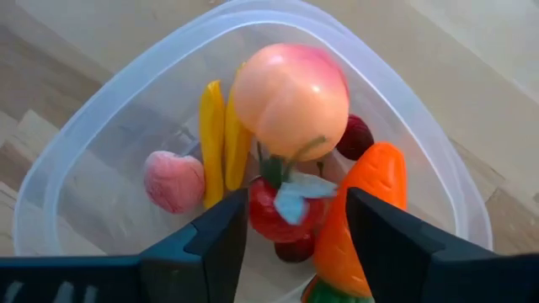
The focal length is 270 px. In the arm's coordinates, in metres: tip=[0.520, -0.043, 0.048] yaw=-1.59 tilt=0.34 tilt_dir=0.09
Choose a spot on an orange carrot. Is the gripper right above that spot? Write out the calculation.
Orange carrot: at (339, 240)
Where the gripper would land: (295, 192)
Gap right in the picture ~ 0.019 m
Gap up in the picture ~ -0.022 m
Picture right, in the arm's axes = (cos(yaw), sin(yaw)) = (cos(-1.59), sin(-1.59)) = (-0.019, -1.000)
Picture up, in the arm's axes = (-sin(yaw), cos(yaw)) = (1.000, -0.019)
Move = gap right * picture right + gap up * picture up = 0.019 * (-0.019, -1.000) + (-0.022) * (1.000, -0.019) = (-0.022, -0.019) m
New position = tip + move = (0.520, -0.043) + (-0.022, -0.019) = (0.498, -0.062) m
Distance to move = sqrt((-0.022)**2 + (-0.019)**2) = 0.029 m
Lined up (within 0.02 m)? 0.029 >= 0.02, so no
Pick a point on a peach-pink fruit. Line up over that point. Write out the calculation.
Peach-pink fruit: at (290, 96)
Where the gripper would land: (295, 192)
Gap right in the picture ~ -0.004 m
Gap up in the picture ~ 0.040 m
Picture right, in the arm's axes = (cos(yaw), sin(yaw)) = (cos(-1.59), sin(-1.59)) = (-0.019, -1.000)
Picture up, in the arm's axes = (-sin(yaw), cos(yaw)) = (1.000, -0.019)
Move = gap right * picture right + gap up * picture up = -0.004 * (-0.019, -1.000) + 0.040 * (1.000, -0.019) = (0.040, 0.003) m
New position = tip + move = (0.520, -0.043) + (0.040, 0.003) = (0.560, -0.040) m
Distance to move = sqrt(0.040**2 + 0.003**2) = 0.040 m
Lined up already (within 0.02 m)? 0.040 >= 0.02, so no
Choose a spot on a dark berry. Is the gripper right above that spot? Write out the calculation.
Dark berry: at (355, 137)
Where the gripper would land: (295, 192)
Gap right in the picture ~ 0.031 m
Gap up in the picture ~ 0.026 m
Picture right, in the arm's axes = (cos(yaw), sin(yaw)) = (cos(-1.59), sin(-1.59)) = (-0.019, -1.000)
Picture up, in the arm's axes = (-sin(yaw), cos(yaw)) = (1.000, -0.019)
Move = gap right * picture right + gap up * picture up = 0.031 * (-0.019, -1.000) + 0.026 * (1.000, -0.019) = (0.025, -0.031) m
New position = tip + move = (0.520, -0.043) + (0.025, -0.031) = (0.545, -0.074) m
Distance to move = sqrt(0.025**2 + (-0.031)**2) = 0.040 m
Lined up (within 0.02 m)? 0.040 >= 0.02, so no
